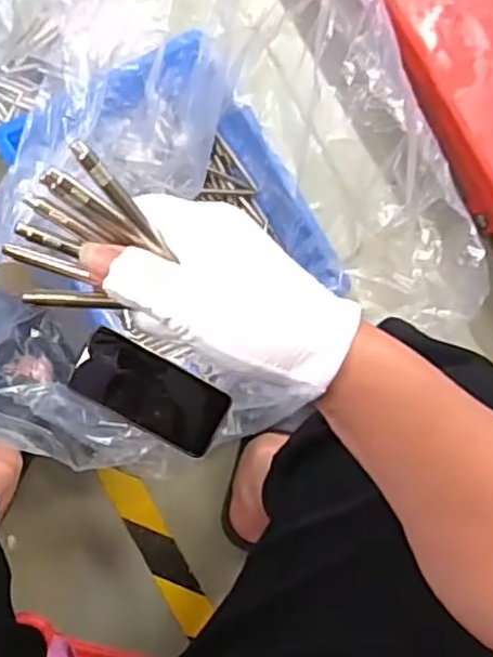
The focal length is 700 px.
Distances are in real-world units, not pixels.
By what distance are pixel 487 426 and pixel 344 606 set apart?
0.544 feet

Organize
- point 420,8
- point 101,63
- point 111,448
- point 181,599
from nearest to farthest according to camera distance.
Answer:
point 101,63, point 111,448, point 181,599, point 420,8

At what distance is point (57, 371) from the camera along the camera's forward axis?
0.76 meters

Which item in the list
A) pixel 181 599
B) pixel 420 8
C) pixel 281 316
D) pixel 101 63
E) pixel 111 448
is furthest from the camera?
pixel 420 8

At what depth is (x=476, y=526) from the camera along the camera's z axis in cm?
33.7

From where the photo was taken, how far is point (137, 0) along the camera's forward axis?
0.59m

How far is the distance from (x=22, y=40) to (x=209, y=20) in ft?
1.00

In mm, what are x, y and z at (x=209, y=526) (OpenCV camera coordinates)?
(-45, 238, 820)

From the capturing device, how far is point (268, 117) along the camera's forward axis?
77.8 cm

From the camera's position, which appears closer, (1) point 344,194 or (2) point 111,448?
(2) point 111,448

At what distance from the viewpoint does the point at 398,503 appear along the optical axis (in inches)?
13.97

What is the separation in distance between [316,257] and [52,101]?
1.052ft

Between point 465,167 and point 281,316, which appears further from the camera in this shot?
point 465,167

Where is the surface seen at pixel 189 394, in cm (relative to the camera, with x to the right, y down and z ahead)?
(-5.9, 6.8, 70.0)

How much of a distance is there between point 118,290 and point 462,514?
0.620 ft

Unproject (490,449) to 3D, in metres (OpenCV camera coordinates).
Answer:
(0.107, 0.055, 0.325)

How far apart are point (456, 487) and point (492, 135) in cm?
68.8

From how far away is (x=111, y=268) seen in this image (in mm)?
306

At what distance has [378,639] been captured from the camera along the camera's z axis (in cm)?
42.1

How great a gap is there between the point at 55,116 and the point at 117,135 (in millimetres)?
69

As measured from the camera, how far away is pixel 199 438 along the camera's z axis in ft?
2.32

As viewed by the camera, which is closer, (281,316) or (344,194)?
(281,316)

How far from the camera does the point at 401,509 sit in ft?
1.17
